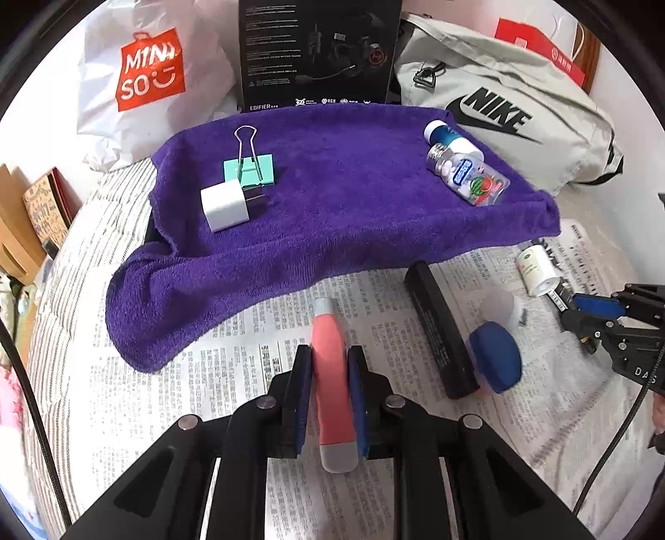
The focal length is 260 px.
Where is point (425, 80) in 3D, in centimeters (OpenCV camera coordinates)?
(13.6, -29.2, 25.0)

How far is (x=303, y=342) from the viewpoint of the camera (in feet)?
0.431

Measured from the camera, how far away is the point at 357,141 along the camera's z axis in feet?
0.798

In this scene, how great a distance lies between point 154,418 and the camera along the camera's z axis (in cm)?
10.0

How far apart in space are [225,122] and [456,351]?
0.283 meters

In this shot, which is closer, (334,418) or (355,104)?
(334,418)

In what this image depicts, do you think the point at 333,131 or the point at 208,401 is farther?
the point at 333,131

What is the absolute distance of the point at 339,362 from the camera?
11.4 centimetres

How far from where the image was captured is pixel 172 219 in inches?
5.60

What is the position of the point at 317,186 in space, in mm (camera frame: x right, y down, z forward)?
(-9, -82, 193)

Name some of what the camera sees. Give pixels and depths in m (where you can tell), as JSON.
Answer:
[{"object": "newspaper", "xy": [232, 366], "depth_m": 0.121}, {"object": "purple towel", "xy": [341, 199], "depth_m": 0.185}, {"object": "Nike bag", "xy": [498, 111], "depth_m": 0.219}, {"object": "mint binder clip", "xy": [249, 165], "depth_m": 0.182}, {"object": "blue-capped jar", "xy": [494, 357], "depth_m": 0.096}, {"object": "clear candy bottle", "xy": [469, 175]}]

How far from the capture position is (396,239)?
0.442ft

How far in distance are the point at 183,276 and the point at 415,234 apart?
12.2 centimetres

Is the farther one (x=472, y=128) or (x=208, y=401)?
(x=472, y=128)

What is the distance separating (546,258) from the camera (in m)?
0.138

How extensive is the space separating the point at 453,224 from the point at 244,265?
0.397ft

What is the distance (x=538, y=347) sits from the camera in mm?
132

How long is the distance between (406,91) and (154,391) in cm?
44.4
